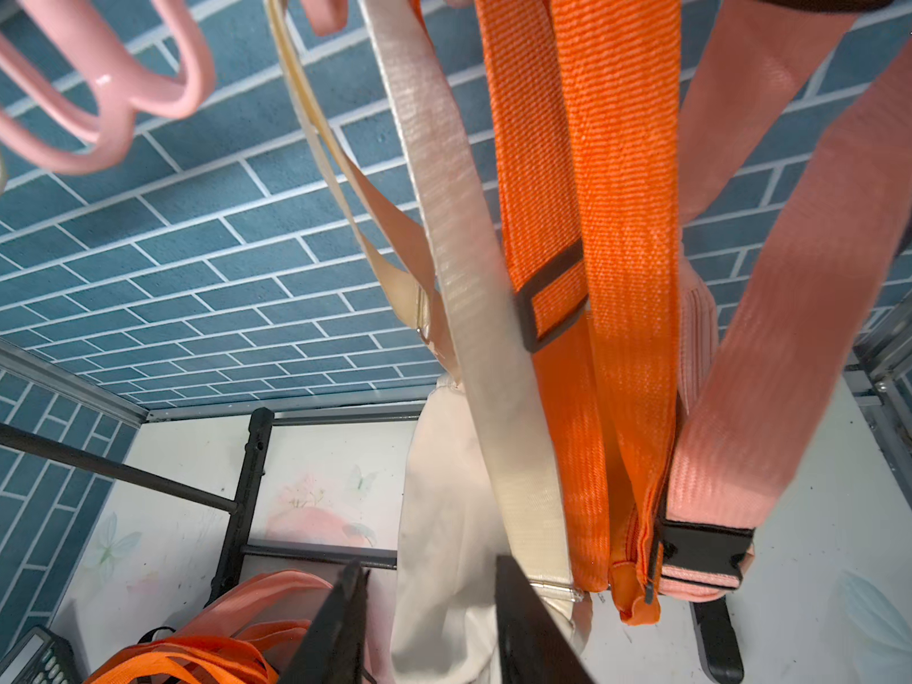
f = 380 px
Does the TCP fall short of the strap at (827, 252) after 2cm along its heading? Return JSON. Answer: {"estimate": true}
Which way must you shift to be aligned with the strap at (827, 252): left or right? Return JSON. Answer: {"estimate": "right"}
